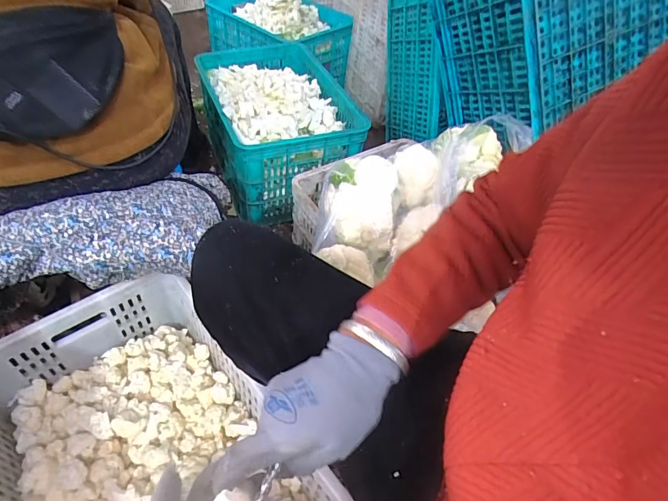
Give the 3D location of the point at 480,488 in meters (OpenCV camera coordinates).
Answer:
(0.067, 0.110, 0.200)

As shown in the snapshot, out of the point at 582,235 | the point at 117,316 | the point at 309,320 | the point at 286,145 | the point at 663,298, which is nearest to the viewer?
the point at 663,298

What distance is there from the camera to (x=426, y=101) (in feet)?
3.741

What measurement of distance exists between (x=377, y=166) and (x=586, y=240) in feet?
1.804

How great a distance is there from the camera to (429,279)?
35.2 cm

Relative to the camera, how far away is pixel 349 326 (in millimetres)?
352

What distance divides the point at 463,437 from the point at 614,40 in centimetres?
90.6

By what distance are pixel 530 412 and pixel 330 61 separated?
1546 millimetres

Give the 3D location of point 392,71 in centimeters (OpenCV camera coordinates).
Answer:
(17.0, -53.5, 126.4)

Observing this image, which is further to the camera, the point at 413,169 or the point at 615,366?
the point at 413,169

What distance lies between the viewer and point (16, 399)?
0.616 metres

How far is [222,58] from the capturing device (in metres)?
1.284

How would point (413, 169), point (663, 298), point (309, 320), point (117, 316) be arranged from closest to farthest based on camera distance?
point (663, 298), point (309, 320), point (117, 316), point (413, 169)

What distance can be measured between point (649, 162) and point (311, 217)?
2.241ft

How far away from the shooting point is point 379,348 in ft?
1.082

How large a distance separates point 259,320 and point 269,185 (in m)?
0.676

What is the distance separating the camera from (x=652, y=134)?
7.28 inches

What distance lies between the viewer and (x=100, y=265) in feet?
1.852

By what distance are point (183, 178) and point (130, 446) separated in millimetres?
470

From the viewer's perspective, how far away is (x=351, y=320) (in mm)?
356

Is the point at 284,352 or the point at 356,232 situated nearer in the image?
the point at 284,352

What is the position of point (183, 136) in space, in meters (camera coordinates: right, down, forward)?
(-0.269, -0.202, 0.713)

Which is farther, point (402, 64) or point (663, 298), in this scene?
point (402, 64)
